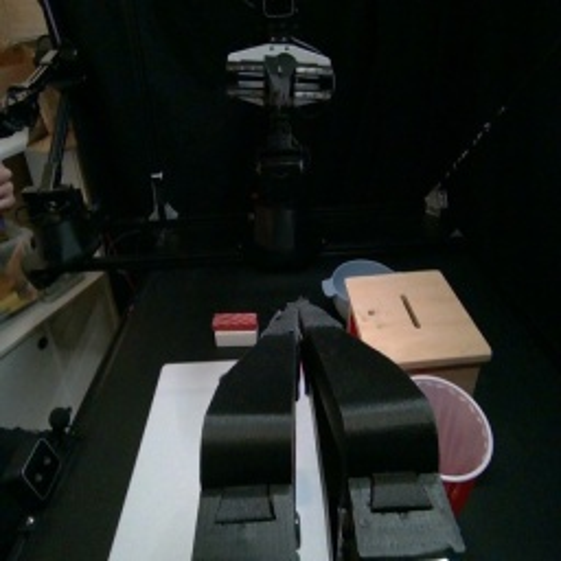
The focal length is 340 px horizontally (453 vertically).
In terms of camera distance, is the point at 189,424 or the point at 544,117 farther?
the point at 544,117

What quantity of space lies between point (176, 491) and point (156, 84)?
76.4 cm

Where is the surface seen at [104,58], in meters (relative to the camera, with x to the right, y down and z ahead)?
(-0.443, -0.414, 0.841)

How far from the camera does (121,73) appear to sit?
862mm

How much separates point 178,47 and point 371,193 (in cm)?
59.0

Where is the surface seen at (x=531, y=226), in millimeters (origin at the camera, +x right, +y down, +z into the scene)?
(460, -75, 628)

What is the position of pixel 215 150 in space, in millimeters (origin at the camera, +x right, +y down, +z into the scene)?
(-184, -270, 943)

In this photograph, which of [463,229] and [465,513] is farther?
[463,229]

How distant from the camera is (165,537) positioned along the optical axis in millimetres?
370

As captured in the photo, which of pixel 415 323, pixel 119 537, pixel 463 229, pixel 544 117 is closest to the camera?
pixel 119 537

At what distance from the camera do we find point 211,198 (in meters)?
0.990

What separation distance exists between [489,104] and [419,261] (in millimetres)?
292

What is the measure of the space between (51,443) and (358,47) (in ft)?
2.841

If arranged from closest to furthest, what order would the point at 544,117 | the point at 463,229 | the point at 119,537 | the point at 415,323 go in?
the point at 119,537, the point at 415,323, the point at 544,117, the point at 463,229

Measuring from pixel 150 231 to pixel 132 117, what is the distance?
0.228 m

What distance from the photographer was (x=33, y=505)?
390 mm

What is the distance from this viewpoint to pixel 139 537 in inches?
14.53

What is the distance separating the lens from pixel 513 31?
2.156ft

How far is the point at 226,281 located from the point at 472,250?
57.2 cm

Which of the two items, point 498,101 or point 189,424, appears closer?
point 189,424

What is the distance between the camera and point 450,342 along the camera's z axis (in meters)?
0.412

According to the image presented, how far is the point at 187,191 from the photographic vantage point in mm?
982

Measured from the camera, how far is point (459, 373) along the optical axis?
1.330 feet
